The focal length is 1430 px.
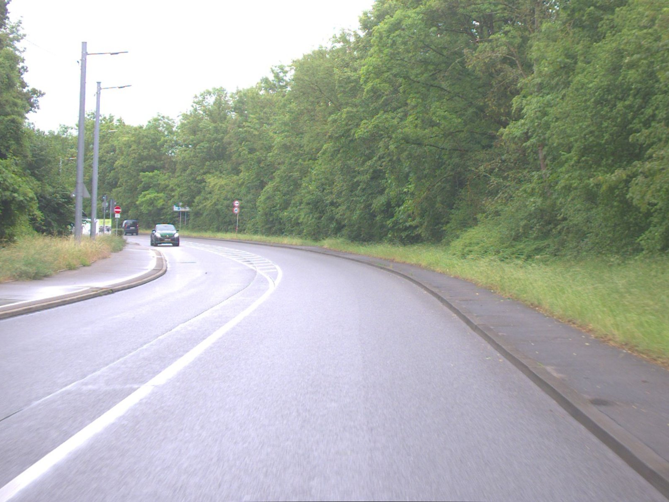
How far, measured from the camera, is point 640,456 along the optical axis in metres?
9.09

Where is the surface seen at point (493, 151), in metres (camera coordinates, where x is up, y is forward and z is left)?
(3.93, 57.00, -6.32)

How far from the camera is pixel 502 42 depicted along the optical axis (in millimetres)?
58695

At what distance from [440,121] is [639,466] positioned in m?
59.9

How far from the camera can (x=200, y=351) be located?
1762cm

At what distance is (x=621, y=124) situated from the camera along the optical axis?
3364 centimetres

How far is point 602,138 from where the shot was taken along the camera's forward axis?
34.2 meters

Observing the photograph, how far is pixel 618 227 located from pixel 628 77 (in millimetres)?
4228

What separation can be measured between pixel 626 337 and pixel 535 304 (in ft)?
27.4

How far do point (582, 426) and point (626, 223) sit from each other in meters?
24.4

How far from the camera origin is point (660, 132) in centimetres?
3202

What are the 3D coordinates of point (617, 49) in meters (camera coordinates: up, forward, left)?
(4.72, 33.63, -6.67)

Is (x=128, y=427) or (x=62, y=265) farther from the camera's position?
(x=62, y=265)

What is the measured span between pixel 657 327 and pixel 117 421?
21.8ft

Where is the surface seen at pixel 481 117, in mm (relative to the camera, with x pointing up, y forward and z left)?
(6126, 66043, -6809)

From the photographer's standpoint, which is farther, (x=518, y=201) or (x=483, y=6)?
(x=483, y=6)

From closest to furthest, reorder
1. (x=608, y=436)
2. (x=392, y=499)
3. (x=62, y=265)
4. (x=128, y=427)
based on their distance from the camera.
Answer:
(x=392, y=499)
(x=608, y=436)
(x=128, y=427)
(x=62, y=265)

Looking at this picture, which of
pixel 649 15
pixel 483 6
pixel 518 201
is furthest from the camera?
pixel 483 6

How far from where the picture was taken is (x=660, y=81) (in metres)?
32.1

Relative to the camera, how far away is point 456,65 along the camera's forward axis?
58135mm

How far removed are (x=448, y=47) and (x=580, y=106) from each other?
77.0 ft

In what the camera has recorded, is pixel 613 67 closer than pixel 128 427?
No

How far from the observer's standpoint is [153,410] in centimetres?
1189
